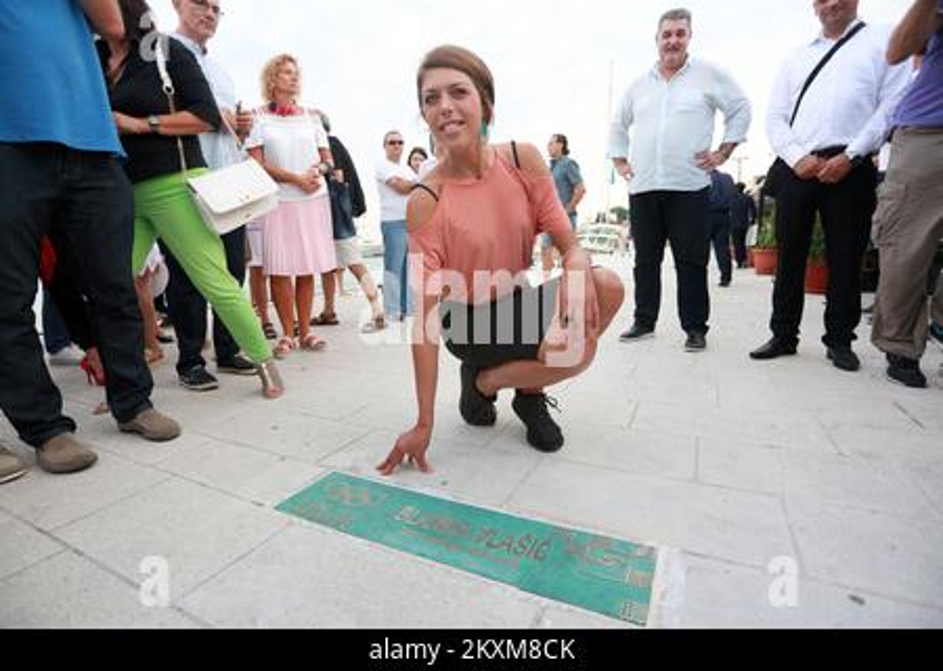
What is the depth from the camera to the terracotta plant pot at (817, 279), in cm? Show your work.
Edge pixels: (818, 259), (815, 294)
True size parallel to the image plane: about 35.9 cm
Size in the image = sqrt((818 - 815)^2 + (294 - 259)^2) = 35 px
Focal length: about 500 px
Depth = focal length * true size / size in the image = 500 * 35.9 / 35 = 512.9 cm
